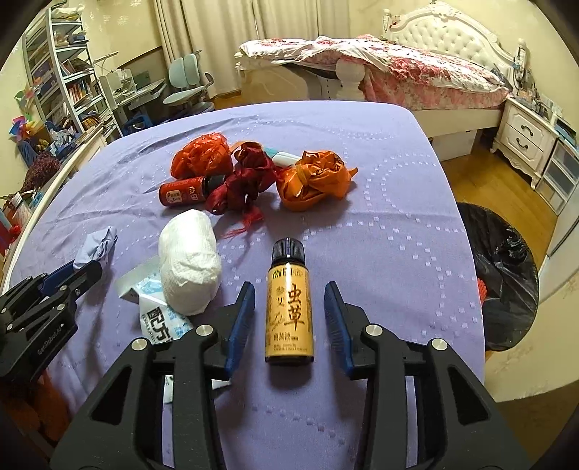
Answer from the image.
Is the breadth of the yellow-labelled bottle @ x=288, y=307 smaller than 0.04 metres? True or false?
true
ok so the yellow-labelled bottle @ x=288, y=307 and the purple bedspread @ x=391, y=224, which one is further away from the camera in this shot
purple bedspread
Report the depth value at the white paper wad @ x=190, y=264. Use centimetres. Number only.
10.8
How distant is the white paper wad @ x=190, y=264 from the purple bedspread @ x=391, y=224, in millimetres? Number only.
133
